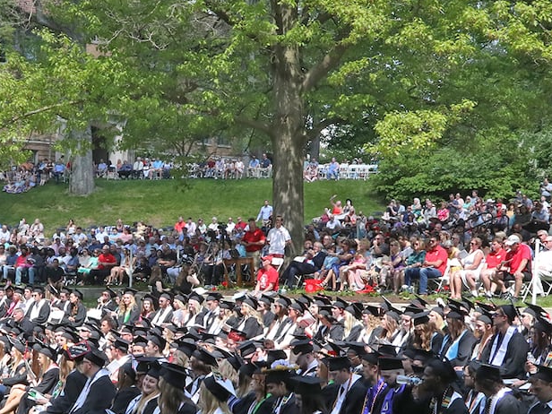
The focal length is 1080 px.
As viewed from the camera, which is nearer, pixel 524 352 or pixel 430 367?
pixel 430 367

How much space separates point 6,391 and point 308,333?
4.37m

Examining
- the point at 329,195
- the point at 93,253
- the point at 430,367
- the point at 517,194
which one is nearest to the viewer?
the point at 430,367

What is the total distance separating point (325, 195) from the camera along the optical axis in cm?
4231

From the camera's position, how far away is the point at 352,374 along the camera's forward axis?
36.2ft

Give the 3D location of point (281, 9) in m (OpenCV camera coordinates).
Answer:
(0.09, -4.24, 23.87)

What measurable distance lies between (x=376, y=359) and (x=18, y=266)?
2038 centimetres

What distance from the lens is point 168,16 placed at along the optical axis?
23.7m

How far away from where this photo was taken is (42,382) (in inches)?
530

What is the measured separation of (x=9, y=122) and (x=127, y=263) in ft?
21.6

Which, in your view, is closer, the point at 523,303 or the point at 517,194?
the point at 523,303

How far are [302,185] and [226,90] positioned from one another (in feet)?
9.00

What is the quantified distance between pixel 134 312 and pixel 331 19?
775cm

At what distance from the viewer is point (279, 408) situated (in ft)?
34.4

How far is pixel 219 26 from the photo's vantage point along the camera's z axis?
26328 millimetres

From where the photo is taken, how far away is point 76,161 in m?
44.7

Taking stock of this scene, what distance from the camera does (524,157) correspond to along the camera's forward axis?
3271cm

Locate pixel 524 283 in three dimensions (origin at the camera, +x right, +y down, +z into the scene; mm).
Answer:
(4641, 1466, 20998)

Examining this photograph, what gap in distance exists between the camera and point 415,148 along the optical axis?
2094 cm

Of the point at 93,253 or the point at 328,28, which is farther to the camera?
the point at 93,253

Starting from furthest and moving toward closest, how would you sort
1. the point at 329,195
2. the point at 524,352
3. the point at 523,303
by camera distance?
1. the point at 329,195
2. the point at 523,303
3. the point at 524,352

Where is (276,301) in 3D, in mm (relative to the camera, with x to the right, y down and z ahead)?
(5, 1539, 17633)

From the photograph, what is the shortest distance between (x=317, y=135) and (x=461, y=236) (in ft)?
16.7
